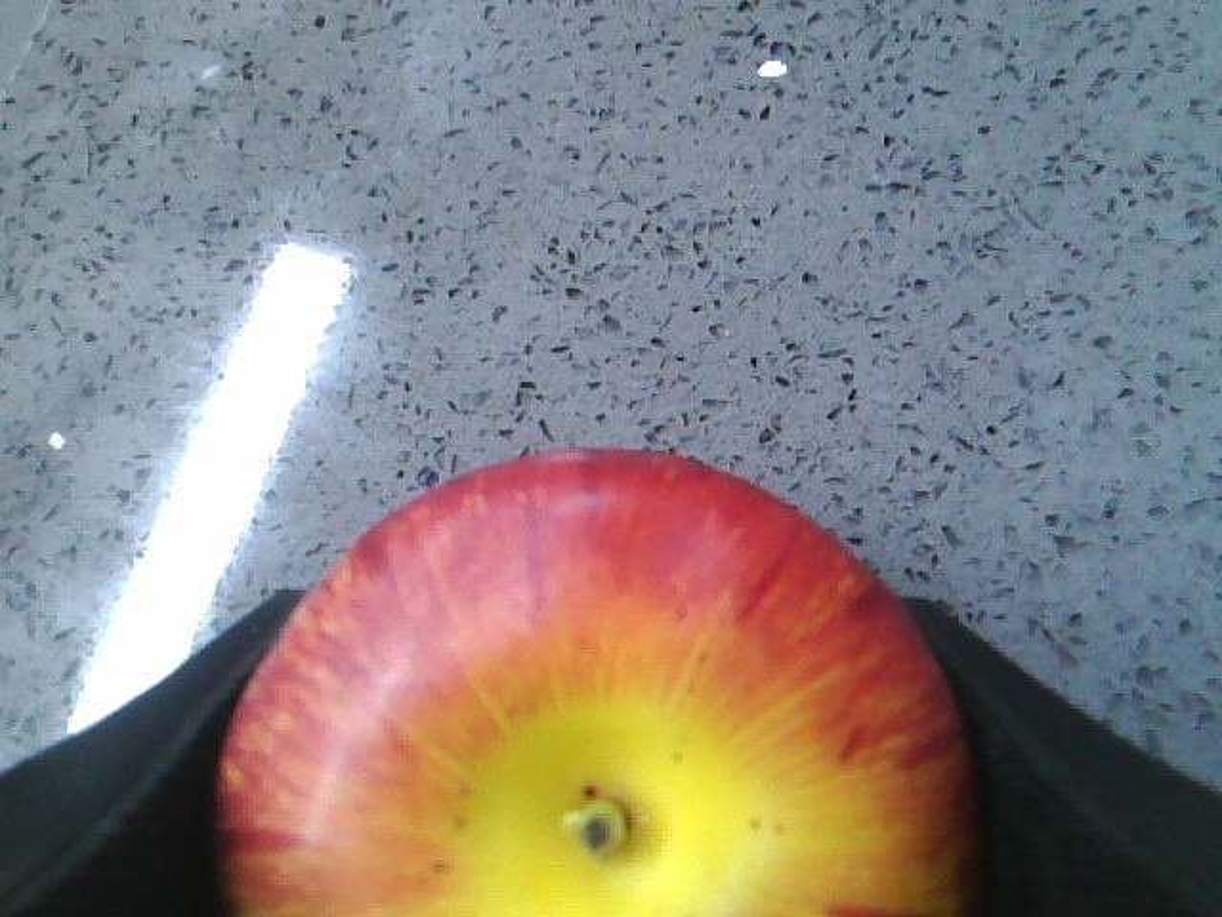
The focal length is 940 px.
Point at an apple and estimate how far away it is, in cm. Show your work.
Position in the image: (596, 682)
Opposite edges: (249, 682), (944, 682)
Size in pixels = 944 - 249 = 695 px
Physical size ~ 6.3 cm
Distance from the camera = focal length * physical size / size in pixels = 940 * 6.3 / 695 = 8.5 cm
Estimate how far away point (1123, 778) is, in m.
0.075
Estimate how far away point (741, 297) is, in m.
0.154
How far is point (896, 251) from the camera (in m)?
0.155
